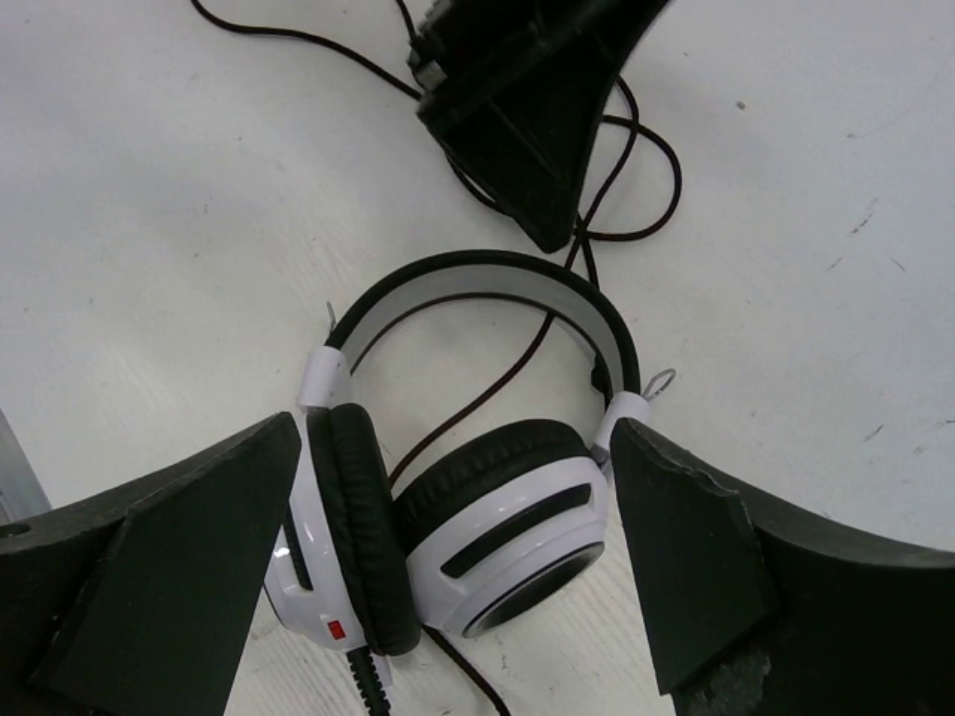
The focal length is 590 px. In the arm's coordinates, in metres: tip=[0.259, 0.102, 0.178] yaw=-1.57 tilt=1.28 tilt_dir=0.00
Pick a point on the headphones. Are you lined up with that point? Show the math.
Headphones: pixel (502, 521)
Where the gripper would land if lowered straight down: (457, 481)
Offset right in the image ≈ 0.015 m
Offset up in the image ≈ -0.013 m
Image right, in the arm's axes = (cos(yaw), sin(yaw)) = (cos(-1.57), sin(-1.57)) = (0.001, -1.000)
Image up, in the arm's axes = (-sin(yaw), cos(yaw)) = (1.000, 0.001)
Move = offset right × image right + offset up × image up = 0.015 × (0.001, -1.000) + (-0.013) × (1.000, 0.001) = (-0.013, -0.015) m
New position = tip + move = (0.259, 0.102) + (-0.013, -0.015) = (0.246, 0.087) m
Length of the move = √((-0.013)² + (-0.015)²) = 0.01985 m
Lined up (within 0.02 m)? 0.01985 < 0.02, so yes
